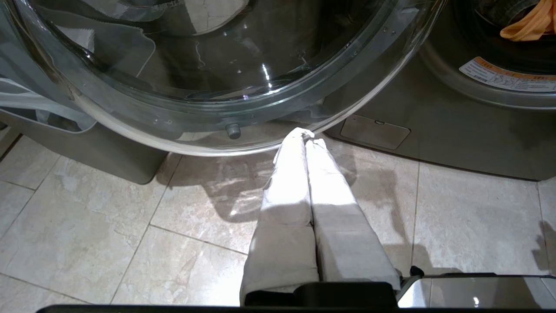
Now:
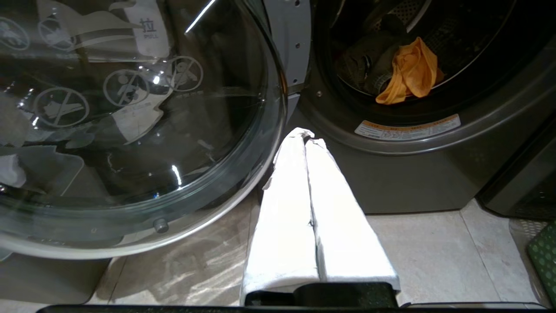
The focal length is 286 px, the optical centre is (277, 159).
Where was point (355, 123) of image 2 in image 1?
[465, 58]
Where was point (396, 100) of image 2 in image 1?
[528, 37]
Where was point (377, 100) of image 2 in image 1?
[502, 33]
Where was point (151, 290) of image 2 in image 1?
[204, 186]
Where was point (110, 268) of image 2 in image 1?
[169, 159]
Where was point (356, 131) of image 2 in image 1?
[461, 68]
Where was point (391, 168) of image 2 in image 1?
[483, 120]
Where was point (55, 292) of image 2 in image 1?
[124, 169]
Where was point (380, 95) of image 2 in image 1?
[508, 27]
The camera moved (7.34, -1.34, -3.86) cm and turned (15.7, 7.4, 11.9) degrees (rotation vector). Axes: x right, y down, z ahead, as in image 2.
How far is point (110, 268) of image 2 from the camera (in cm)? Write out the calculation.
Same point in image 1: (169, 159)
Lens distortion: small
Corrected for the turn = (169, 159) rotated by (-15.7, -7.4, -11.9) degrees = (129, 271)
Parallax in x = 129 - 110 = 19 px
Pixels from centre = 129 - 277 = -148 px
Depth = (focal length * move right - pixels from centre * move ahead) / parallax = (286 * 7.34 - (-148) * (-3.86)) / 19 = (2099.24 - 571.28) / 19 = 1527.96 / 19 = 80.4 cm
